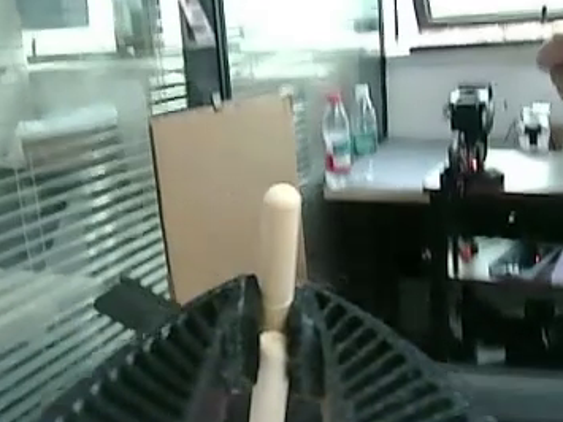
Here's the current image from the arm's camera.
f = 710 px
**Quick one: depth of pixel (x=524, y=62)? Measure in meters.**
around 1.928 meters

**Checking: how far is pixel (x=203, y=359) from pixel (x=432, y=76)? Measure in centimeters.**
around 200.5 centimeters

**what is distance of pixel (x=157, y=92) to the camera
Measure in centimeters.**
around 112.0 centimeters

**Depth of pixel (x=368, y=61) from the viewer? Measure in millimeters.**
around 1817 millimeters

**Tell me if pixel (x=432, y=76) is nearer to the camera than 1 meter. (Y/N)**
N

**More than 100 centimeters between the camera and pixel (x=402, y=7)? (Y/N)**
Y

